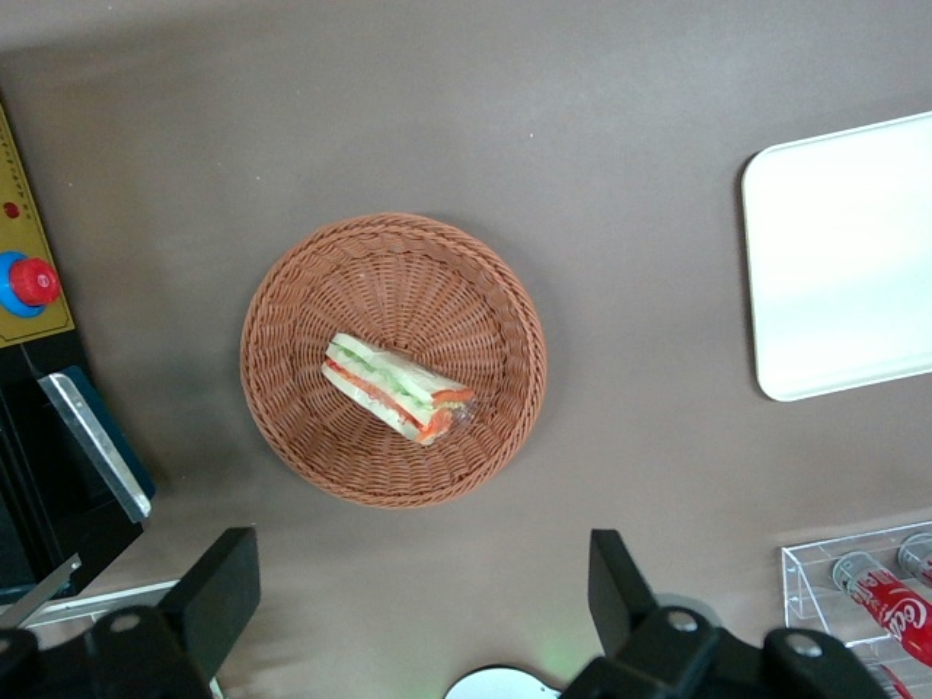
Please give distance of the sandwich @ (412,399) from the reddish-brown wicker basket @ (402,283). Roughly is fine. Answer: 13 cm.
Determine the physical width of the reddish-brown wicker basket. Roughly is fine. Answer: 29 cm.
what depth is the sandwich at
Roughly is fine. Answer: 49 cm.
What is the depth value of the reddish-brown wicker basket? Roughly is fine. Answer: 56 cm.
